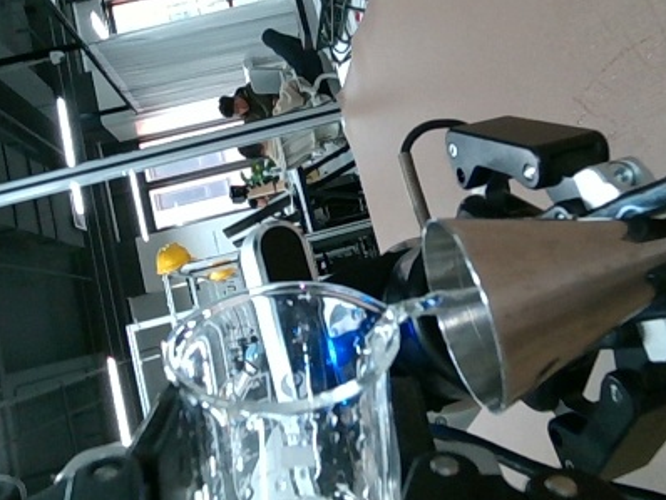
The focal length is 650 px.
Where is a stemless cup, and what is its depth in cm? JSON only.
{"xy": [278, 367], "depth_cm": 16.7}
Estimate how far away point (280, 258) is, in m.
0.28
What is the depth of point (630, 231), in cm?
16.9
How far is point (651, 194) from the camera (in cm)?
16.8
